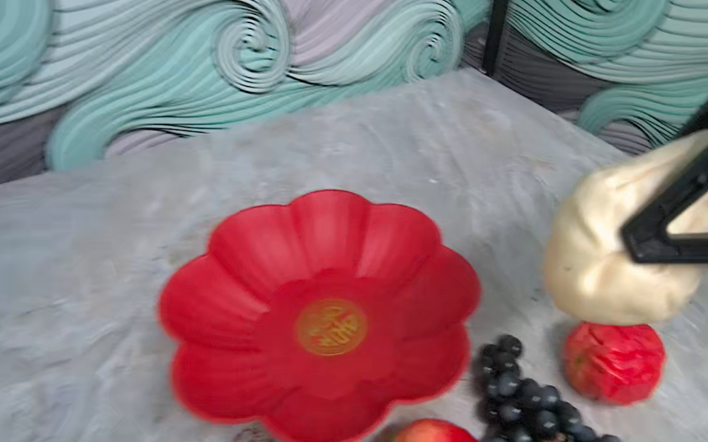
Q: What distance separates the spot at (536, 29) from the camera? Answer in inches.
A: 30.7 inches
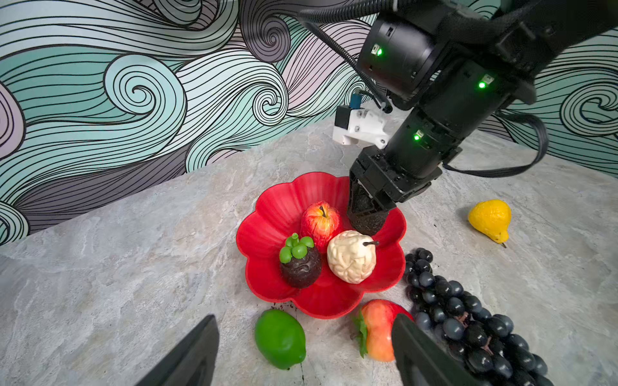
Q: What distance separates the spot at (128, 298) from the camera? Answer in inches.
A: 13.3 inches
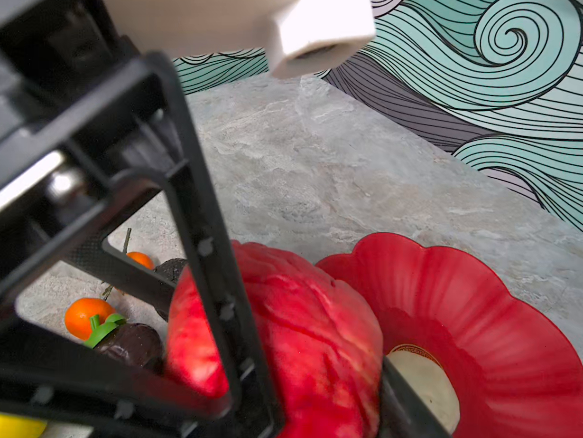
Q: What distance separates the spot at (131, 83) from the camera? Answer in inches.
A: 1.8 inches
